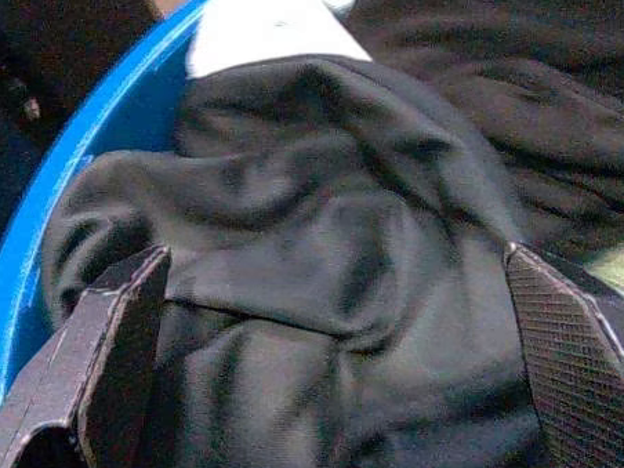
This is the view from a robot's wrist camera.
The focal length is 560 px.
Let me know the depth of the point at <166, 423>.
4.3 inches
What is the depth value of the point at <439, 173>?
5.5 inches
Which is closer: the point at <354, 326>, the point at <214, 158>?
the point at <354, 326>
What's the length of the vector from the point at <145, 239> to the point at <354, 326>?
2.5 inches
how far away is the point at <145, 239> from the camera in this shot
6.0 inches
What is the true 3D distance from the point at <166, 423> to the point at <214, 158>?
3.0 inches
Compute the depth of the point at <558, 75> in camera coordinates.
6.7 inches
